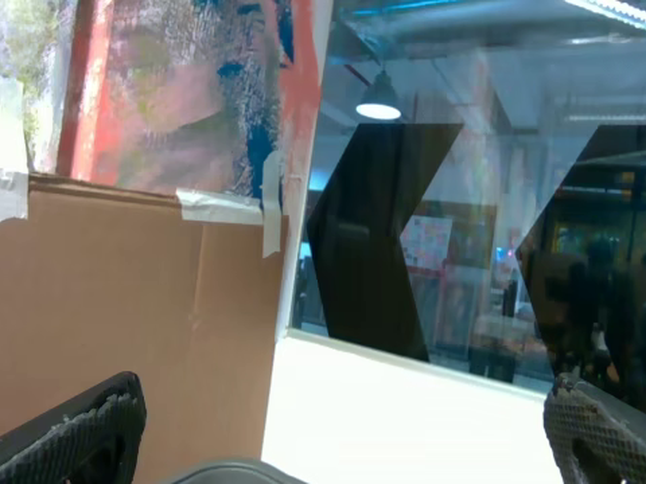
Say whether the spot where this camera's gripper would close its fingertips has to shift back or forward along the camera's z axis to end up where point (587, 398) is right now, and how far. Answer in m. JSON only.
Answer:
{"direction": "back", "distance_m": 0.017}

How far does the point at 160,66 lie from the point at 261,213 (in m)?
0.288

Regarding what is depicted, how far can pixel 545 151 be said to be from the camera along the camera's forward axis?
65.9cm

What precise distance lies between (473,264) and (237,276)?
0.396m

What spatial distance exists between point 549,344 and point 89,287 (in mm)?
650

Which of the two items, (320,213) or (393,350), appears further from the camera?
(320,213)

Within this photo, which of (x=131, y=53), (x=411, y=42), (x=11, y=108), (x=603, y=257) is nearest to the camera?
(x=11, y=108)

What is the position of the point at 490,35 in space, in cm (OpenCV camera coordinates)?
(27.5, -33.9, 70.1)

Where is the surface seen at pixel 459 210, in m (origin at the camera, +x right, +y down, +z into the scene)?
(0.230, -0.053, 0.726)

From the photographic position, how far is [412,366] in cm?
75.8

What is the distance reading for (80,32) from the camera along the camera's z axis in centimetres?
51.5

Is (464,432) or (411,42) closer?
(464,432)

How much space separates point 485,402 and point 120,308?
56.2 cm

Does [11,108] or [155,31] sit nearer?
[11,108]

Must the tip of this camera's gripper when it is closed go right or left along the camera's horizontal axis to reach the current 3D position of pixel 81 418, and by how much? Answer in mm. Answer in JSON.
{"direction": "left", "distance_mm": 45}

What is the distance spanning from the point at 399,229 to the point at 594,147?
32.8 cm

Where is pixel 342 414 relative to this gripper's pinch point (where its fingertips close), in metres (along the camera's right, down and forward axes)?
(0.033, 0.285, 0.707)

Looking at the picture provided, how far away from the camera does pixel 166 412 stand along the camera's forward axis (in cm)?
66.1

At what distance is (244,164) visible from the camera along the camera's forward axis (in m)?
0.747

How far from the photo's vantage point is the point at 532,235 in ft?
2.190

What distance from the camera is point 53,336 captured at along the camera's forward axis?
1.693ft

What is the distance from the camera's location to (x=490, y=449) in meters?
0.674

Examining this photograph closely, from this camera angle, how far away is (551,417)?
92 mm

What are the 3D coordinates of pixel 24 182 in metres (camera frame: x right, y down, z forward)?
(-0.319, -0.064, 0.478)

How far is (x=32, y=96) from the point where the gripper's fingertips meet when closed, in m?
0.539

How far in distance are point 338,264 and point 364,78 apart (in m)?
0.354

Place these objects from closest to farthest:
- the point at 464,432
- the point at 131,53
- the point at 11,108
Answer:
the point at 11,108 < the point at 131,53 < the point at 464,432
